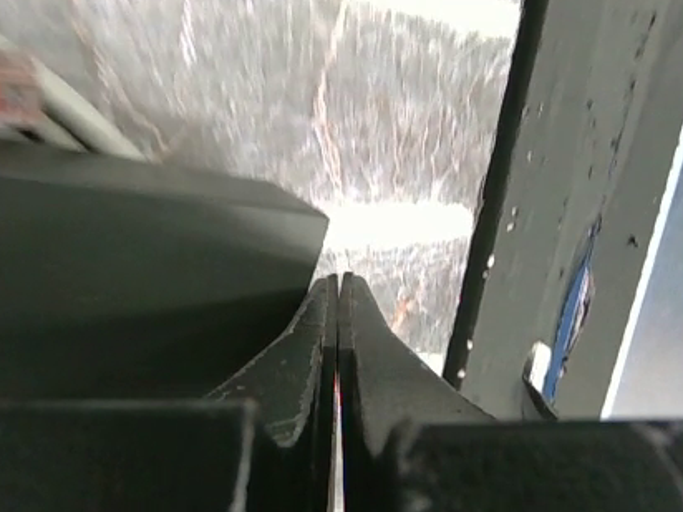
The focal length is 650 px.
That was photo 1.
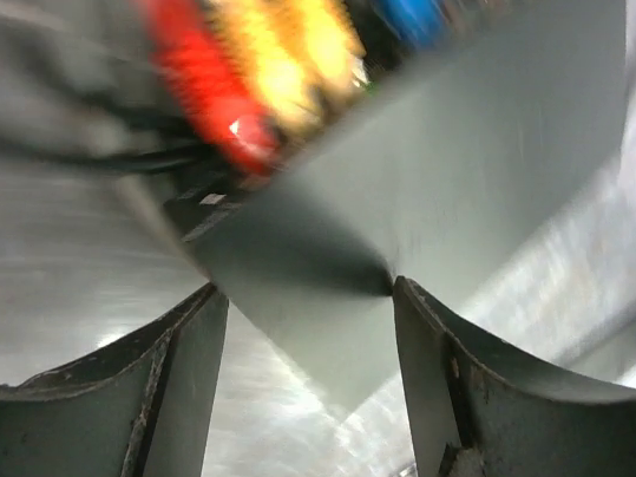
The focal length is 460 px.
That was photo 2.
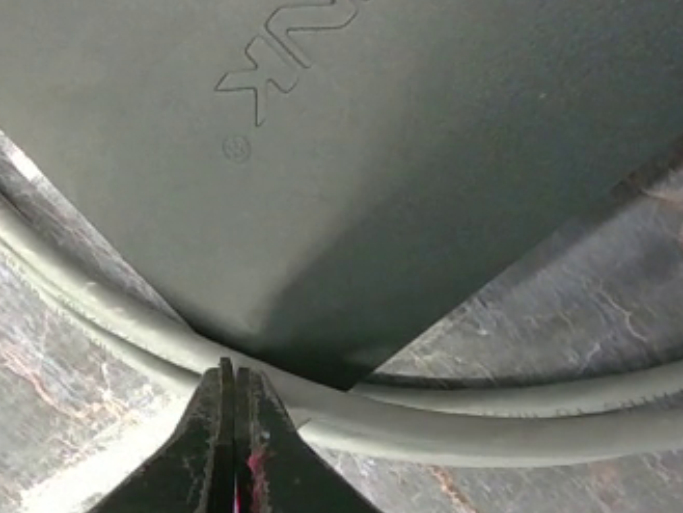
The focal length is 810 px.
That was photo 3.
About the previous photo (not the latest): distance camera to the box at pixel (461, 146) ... 0.153 m
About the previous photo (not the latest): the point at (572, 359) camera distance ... 0.386 m
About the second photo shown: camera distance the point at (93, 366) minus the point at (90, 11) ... -0.028 m
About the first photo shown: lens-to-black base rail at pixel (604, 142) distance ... 0.251 m
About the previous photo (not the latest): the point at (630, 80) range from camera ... 0.231 m
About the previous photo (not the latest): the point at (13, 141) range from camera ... 0.112 m
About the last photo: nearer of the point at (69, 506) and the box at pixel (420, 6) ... The box at pixel (420, 6)
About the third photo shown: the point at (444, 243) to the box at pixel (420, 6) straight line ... 0.037 m
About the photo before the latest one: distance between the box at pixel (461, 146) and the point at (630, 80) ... 0.143 m
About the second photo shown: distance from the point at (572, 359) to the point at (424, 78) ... 0.342 m
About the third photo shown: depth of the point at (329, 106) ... 0.132 m
